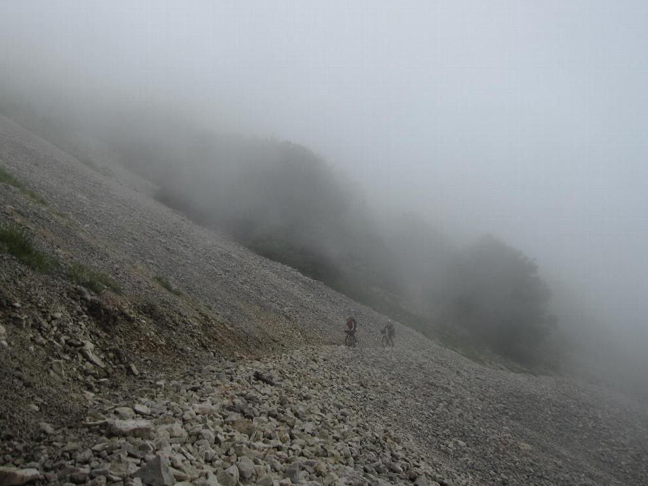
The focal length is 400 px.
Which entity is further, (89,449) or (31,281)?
(31,281)

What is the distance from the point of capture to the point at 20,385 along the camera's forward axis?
283 inches

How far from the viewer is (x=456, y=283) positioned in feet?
213

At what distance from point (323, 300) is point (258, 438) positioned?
25.1m

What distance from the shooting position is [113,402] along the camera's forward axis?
830 cm

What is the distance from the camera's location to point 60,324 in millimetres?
9365

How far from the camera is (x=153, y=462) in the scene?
6517 mm

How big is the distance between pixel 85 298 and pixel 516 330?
58.2 meters

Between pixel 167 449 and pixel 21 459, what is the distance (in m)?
2.05

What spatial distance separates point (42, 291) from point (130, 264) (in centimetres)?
733

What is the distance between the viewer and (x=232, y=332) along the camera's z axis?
1521 centimetres

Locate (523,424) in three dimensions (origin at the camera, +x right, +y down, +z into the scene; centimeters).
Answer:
(1042, 945, 2083)

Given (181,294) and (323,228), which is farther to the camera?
(323,228)

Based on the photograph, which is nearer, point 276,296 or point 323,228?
point 276,296

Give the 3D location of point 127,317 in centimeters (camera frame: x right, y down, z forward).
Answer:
(-546, 206, 1131)

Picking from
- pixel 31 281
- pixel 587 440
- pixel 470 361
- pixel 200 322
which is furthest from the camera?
pixel 470 361

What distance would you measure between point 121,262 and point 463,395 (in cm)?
1762

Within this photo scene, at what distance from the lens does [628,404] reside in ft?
149

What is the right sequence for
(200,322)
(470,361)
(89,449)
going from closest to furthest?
1. (89,449)
2. (200,322)
3. (470,361)

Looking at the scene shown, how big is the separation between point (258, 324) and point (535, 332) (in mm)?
53442

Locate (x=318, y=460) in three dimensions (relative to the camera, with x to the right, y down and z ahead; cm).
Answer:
(-11, 460, 858)

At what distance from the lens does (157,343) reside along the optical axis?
11.3 metres

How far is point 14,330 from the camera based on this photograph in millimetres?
8203
